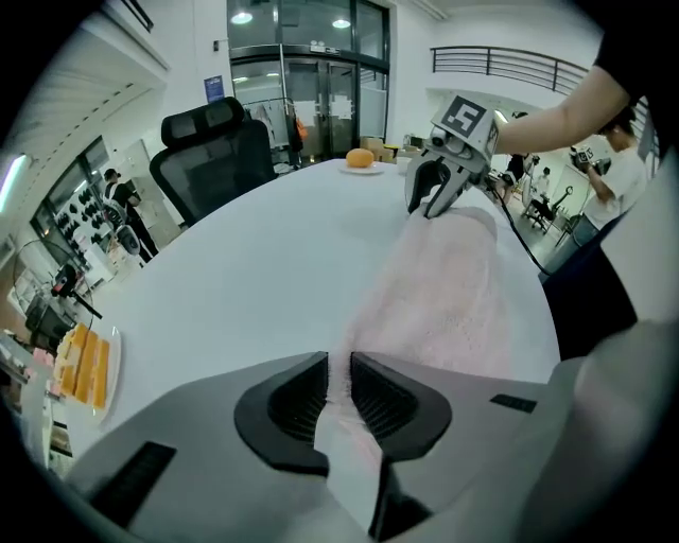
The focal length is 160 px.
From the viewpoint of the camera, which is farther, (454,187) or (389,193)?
(389,193)

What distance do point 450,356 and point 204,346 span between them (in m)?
0.228

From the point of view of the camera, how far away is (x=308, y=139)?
9.172 feet

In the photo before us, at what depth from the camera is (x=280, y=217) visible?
0.899 ft

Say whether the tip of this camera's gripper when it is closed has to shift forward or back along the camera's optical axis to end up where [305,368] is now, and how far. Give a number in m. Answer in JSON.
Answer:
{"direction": "back", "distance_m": 0.032}

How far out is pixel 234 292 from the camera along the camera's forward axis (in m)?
0.167

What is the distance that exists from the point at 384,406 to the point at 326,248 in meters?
0.180

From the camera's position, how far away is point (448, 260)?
0.170 meters

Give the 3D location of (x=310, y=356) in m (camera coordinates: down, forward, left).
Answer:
(0.055, 0.095, 0.019)

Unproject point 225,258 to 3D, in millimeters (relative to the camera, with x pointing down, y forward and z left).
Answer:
(-20, 206, 168)

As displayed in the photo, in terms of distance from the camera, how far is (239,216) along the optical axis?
29.0 cm

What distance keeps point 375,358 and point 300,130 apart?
3665 mm

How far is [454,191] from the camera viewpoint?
19.5cm

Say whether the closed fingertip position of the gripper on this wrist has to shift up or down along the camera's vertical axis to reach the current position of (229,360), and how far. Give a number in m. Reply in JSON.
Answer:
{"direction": "down", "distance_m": 0.027}

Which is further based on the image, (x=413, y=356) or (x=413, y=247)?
(x=413, y=247)

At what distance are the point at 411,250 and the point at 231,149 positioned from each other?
79.0 centimetres

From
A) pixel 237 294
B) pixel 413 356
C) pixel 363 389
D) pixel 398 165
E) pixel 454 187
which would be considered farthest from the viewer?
pixel 398 165

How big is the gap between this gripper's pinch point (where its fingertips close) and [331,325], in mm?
34

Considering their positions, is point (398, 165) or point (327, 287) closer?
point (327, 287)

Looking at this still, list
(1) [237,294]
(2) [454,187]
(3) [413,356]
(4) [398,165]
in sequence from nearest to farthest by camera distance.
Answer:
(3) [413,356] < (1) [237,294] < (2) [454,187] < (4) [398,165]

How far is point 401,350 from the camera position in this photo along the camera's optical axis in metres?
0.113

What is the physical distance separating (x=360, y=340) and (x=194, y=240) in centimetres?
34.3

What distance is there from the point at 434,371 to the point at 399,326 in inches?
2.32

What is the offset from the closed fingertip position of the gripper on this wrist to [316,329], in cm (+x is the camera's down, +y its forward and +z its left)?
(-0.2, 2.8, 2.9)

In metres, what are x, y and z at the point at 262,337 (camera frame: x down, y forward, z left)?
(0.061, 0.133, 0.071)

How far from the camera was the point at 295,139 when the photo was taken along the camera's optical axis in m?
2.548

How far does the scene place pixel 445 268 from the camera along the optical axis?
0.529ft
